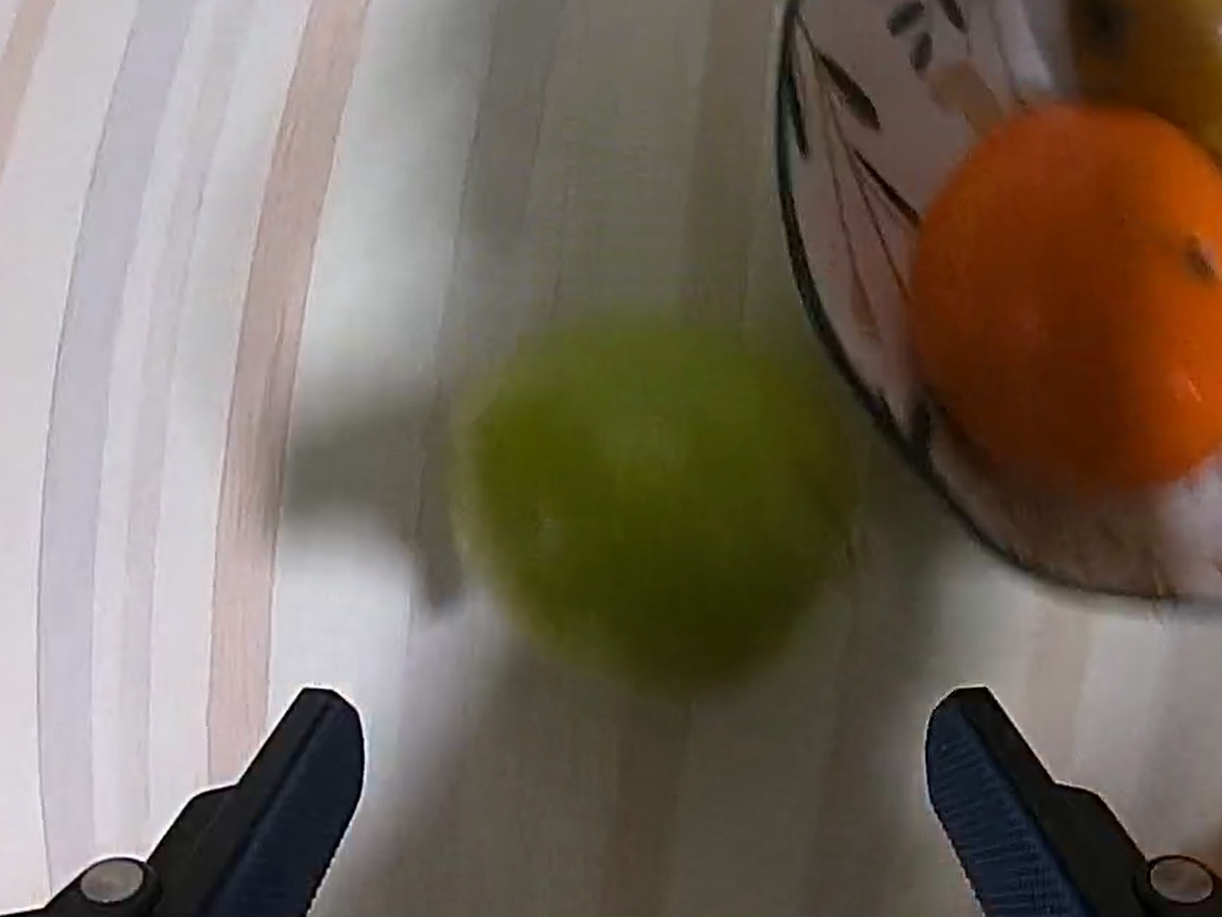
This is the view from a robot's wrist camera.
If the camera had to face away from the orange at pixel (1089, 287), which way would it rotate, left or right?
left
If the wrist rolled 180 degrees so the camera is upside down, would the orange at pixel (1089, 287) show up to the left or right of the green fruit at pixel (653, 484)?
left
